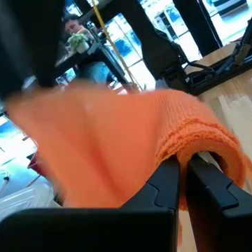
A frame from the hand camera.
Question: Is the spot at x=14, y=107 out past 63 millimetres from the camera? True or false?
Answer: true

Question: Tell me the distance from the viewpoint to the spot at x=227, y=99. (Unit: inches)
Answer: Roughly 18.8 inches from the viewpoint.

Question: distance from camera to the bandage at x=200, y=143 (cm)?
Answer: I'd say 9.3 centimetres.

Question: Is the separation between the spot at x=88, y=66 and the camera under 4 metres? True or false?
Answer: true

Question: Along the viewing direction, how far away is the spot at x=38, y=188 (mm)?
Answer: 359 millimetres, roughly.

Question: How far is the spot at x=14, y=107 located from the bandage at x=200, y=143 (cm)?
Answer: 11.7 centimetres

